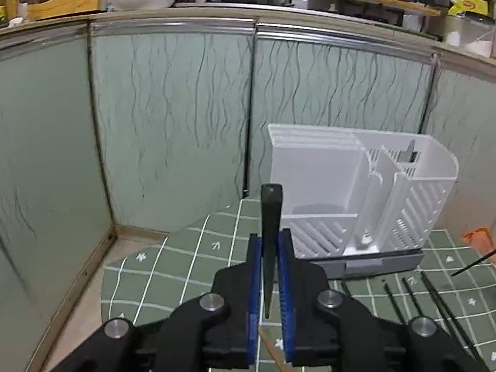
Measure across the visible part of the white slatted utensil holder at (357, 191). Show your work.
Actual size: about 16.6 cm
Edge pixels: (357, 254), (364, 130)
Size in pixels = sqrt((364 - 357)^2 + (254 - 130)^2) = 124 px
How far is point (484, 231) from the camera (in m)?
0.781
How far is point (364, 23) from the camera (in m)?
0.641
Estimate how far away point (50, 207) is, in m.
0.610
